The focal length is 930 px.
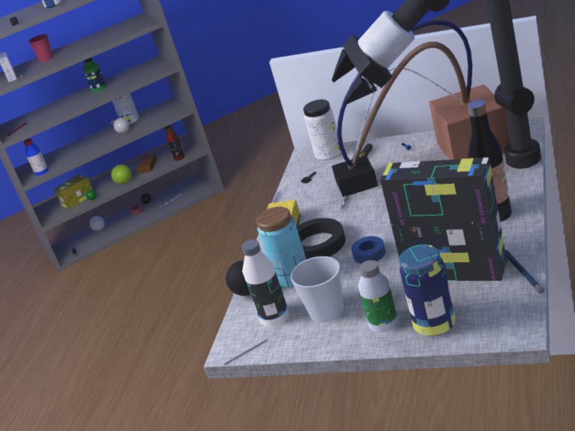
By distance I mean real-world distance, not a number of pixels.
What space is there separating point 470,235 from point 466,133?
397 mm

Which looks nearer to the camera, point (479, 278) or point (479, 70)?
point (479, 278)

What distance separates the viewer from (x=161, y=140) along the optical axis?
4107 millimetres

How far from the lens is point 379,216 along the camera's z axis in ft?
5.952

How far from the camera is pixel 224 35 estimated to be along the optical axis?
13.336 ft

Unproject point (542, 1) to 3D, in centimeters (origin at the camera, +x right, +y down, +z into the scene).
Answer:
(120.3, -101.3, 436.8)

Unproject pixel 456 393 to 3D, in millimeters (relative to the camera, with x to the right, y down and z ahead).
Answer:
(431, 453, 2356)

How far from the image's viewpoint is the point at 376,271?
57.83 inches

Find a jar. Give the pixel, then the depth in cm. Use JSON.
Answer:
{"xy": [322, 129], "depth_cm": 202.1}

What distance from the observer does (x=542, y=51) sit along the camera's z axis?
153.89 inches

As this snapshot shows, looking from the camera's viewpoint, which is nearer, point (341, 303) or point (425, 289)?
point (425, 289)

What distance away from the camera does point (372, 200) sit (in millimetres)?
1871

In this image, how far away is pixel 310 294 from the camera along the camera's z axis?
1538mm

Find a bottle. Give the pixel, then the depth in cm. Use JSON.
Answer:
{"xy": [264, 285], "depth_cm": 156.2}

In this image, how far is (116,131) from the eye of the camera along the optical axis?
3.424 metres

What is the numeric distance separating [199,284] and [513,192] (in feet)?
5.045

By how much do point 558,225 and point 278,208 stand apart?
82.1 cm

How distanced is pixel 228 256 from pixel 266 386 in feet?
2.360
